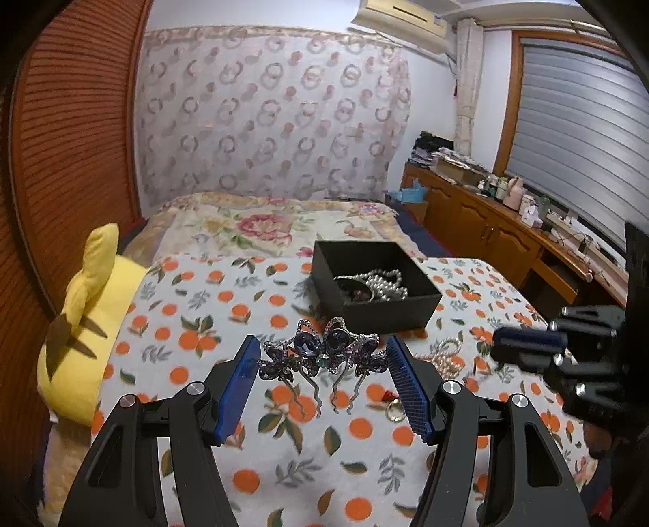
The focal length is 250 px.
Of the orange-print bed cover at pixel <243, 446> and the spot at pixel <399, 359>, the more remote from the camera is the orange-print bed cover at pixel <243, 446>.
